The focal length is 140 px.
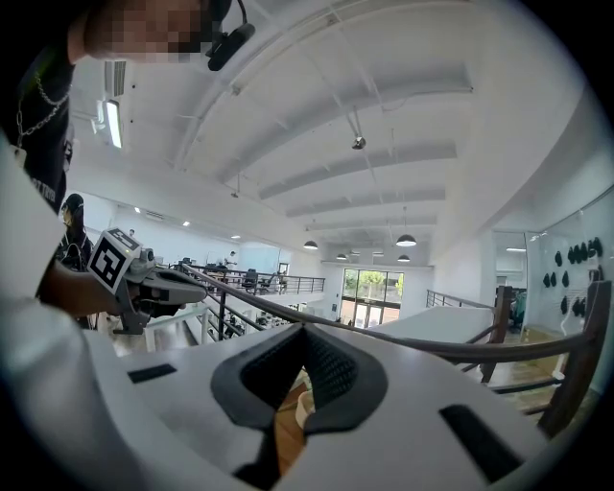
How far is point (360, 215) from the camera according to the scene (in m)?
5.040

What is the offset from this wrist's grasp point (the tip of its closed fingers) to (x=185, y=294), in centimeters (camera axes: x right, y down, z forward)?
(-19.1, 2.2, 8.6)

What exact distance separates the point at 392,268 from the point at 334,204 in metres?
3.888

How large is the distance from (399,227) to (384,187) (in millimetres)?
2292

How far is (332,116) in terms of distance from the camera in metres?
1.679

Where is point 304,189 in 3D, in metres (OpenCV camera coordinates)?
(-0.052, -1.808, 4.207)

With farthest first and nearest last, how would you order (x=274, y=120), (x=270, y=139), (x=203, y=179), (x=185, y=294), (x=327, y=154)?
(x=203, y=179), (x=327, y=154), (x=270, y=139), (x=274, y=120), (x=185, y=294)

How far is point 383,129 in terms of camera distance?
190.4cm

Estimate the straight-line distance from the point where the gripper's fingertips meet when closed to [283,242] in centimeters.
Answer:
566.3

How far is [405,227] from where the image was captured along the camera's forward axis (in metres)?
4.825

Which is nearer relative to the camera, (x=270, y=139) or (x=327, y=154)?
(x=270, y=139)

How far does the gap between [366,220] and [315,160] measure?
3.250 metres

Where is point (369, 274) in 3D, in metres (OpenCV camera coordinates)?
(2.960, 1.203, 6.394)

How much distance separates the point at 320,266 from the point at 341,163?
4.986 metres

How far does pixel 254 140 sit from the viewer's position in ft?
7.821

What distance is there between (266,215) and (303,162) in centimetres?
263.0

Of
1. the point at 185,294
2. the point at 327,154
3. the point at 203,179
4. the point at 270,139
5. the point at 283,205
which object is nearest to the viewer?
the point at 185,294

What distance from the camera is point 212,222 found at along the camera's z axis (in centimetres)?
398.0

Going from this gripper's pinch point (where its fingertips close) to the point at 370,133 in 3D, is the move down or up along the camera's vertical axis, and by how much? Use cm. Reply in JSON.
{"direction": "up", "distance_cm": 210.3}

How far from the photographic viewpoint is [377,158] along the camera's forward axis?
8.568 ft

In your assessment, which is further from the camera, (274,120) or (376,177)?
(376,177)

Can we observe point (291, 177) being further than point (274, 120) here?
Yes

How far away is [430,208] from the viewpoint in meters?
3.632

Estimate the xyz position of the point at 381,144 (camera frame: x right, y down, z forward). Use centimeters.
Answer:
(143.2, -200.2, 223.7)

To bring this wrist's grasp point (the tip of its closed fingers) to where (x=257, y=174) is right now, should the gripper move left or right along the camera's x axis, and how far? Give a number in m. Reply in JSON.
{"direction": "left", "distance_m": 1.335}

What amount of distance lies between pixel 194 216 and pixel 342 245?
6148 millimetres

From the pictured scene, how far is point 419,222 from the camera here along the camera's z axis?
14.085ft
